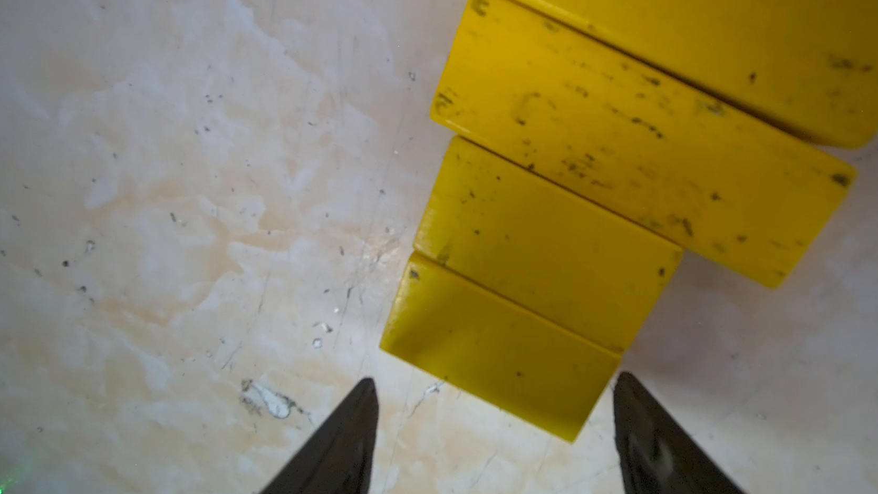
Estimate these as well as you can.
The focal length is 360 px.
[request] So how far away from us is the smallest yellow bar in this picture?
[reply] ~0.095 meters
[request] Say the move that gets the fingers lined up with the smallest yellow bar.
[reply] right 0.003 meters, up 0.012 meters
